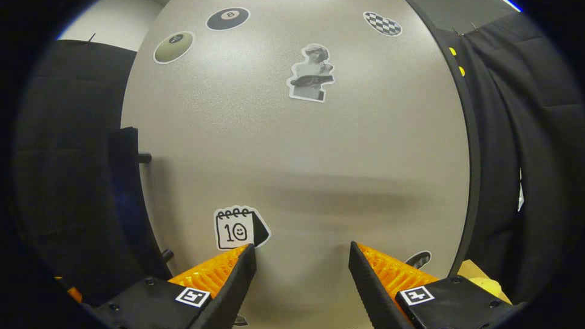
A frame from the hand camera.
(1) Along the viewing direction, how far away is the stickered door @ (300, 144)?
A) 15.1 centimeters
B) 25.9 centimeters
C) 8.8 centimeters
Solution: A
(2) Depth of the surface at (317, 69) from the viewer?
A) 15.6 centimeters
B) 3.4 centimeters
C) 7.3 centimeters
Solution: A
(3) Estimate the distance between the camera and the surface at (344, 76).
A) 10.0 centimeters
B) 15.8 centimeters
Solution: B
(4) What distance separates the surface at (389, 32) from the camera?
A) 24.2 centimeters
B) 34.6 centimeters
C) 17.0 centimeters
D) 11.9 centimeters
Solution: C
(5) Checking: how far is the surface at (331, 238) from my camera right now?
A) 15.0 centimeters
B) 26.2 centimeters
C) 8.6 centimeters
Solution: A
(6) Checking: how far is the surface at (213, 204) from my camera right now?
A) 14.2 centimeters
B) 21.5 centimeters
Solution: A
